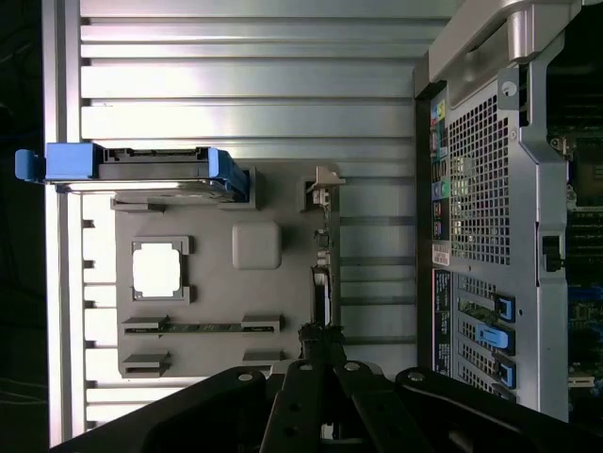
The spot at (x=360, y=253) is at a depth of 37.0 centimeters.
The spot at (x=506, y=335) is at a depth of 22.9 centimeters.
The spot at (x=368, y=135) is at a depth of 36.8 centimeters.
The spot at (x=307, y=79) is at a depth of 36.8 centimeters.
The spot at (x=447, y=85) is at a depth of 31.5 centimeters.
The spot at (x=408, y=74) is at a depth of 36.7 centimeters.
